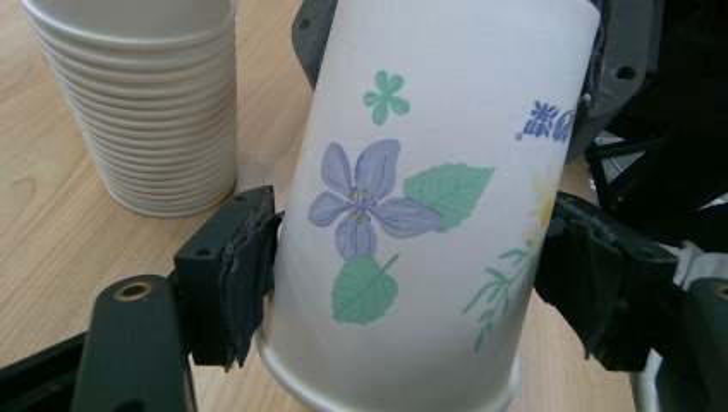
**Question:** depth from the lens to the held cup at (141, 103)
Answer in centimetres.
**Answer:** Approximately 14.6 centimetres.

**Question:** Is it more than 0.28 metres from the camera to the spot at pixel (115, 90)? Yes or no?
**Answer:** no

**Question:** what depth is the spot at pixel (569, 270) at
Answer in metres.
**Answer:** It's about 0.083 metres away.

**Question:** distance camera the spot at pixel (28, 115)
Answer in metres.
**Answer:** Looks like 0.221 metres.

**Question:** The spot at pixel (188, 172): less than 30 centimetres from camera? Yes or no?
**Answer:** yes

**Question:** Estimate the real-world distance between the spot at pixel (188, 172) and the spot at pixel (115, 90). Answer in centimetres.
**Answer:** approx 5.3 centimetres

